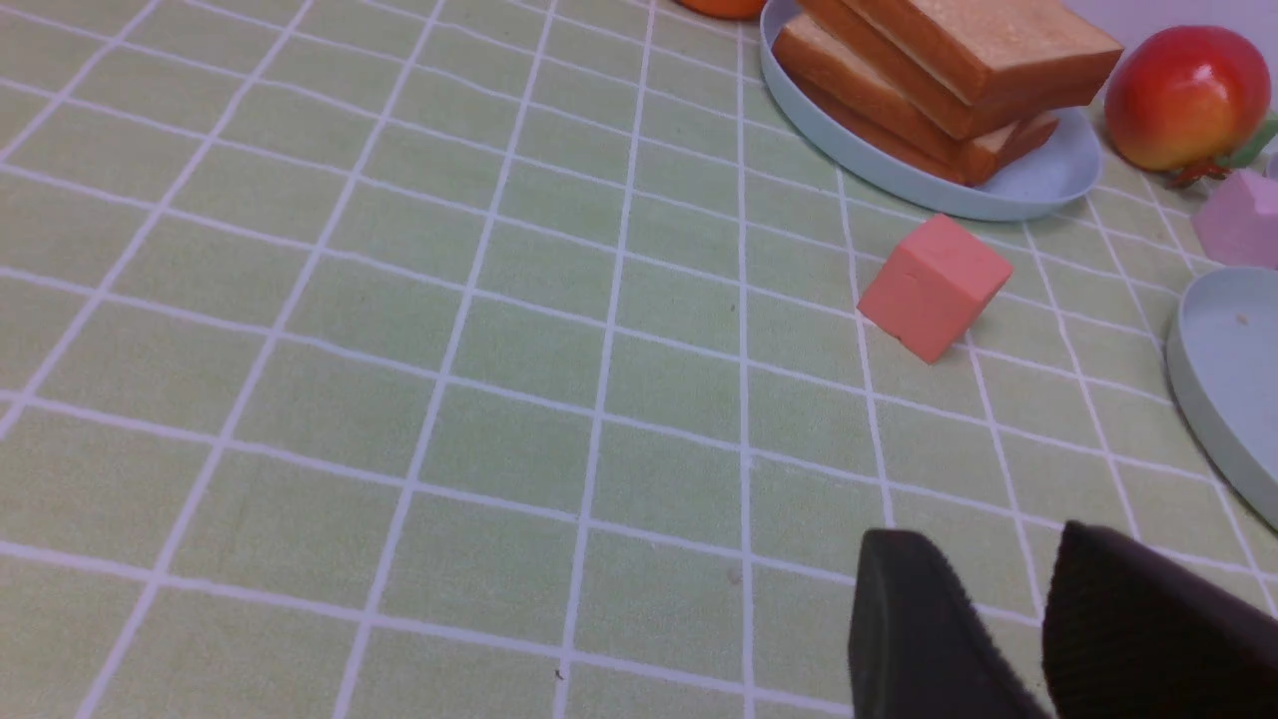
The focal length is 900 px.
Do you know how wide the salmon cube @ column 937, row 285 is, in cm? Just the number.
4
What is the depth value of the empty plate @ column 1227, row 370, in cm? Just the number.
42
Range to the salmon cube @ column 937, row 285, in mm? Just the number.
334
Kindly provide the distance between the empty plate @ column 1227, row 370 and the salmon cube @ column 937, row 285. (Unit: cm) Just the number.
19
